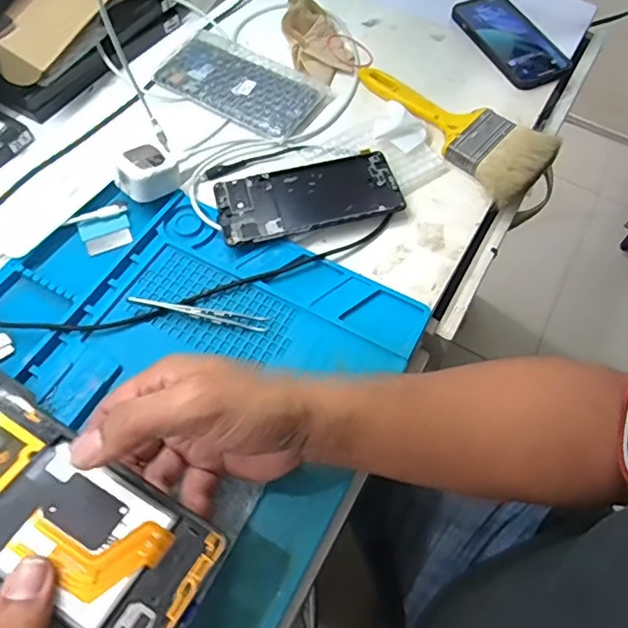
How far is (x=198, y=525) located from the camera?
1.032 feet

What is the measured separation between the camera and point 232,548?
14.63 inches

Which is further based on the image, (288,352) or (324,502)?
(288,352)

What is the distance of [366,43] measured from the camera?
0.60 m

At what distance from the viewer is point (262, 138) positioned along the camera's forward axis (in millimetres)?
525

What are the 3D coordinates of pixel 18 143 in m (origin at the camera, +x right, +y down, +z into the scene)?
(-0.274, -0.161, 0.527)

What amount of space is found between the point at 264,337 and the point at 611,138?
147.1cm

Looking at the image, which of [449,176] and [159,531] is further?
[449,176]

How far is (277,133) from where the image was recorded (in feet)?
1.72

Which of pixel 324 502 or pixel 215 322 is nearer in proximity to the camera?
pixel 324 502

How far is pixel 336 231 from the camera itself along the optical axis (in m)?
0.48

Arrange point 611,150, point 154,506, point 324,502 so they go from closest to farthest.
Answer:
point 154,506 < point 324,502 < point 611,150

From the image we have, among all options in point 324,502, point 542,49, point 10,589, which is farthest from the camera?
point 542,49

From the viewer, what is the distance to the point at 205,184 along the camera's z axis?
1.666 ft

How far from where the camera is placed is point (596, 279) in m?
1.29

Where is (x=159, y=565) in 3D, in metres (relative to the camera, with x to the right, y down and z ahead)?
(-0.077, 0.126, 0.303)

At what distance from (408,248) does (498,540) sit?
27.5cm

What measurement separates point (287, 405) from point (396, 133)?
0.32m

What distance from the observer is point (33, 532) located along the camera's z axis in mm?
303

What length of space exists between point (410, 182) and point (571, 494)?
0.29m

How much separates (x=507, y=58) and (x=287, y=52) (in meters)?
0.25

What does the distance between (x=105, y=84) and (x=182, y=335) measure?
1.040 ft

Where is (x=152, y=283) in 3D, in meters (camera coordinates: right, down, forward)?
(-0.130, -0.026, 0.461)
